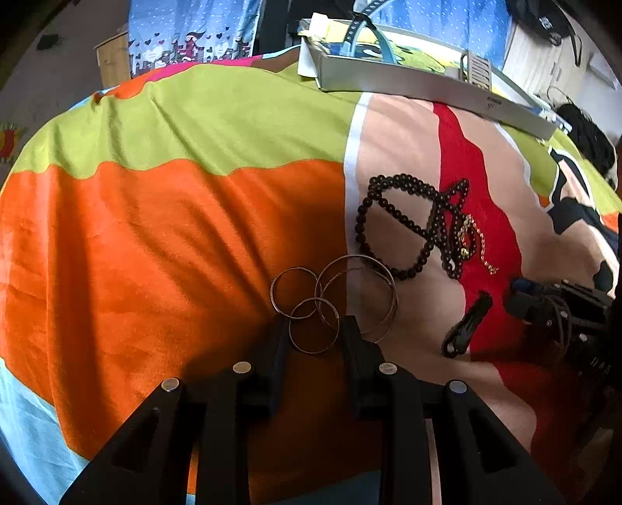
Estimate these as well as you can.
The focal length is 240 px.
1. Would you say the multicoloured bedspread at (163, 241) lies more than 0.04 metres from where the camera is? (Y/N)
Y
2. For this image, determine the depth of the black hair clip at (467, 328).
0.125 metres
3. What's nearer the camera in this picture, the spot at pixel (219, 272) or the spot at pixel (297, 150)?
the spot at pixel (219, 272)
